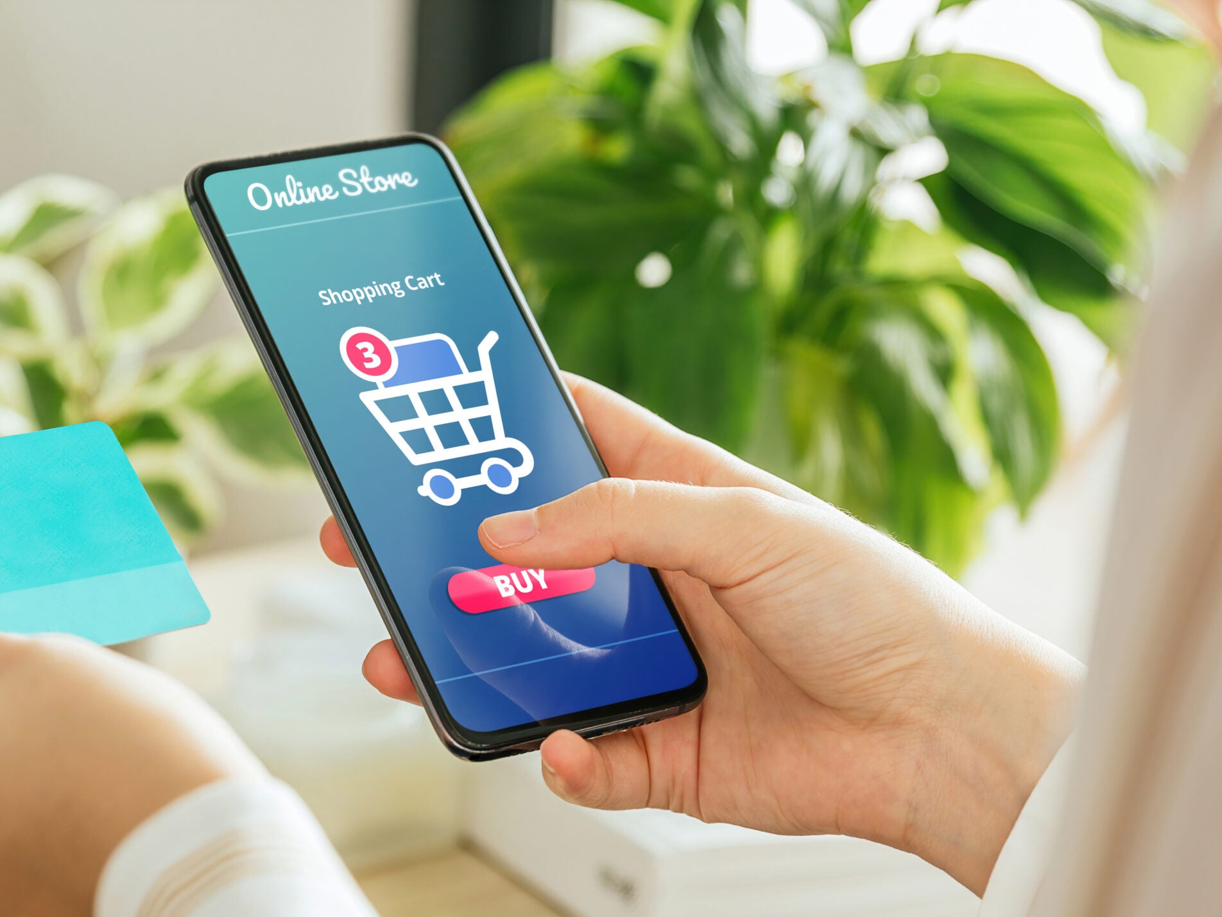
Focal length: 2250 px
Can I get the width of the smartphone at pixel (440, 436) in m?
0.064
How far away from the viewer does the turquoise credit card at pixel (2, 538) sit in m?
0.497
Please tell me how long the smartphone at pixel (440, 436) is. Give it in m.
0.160
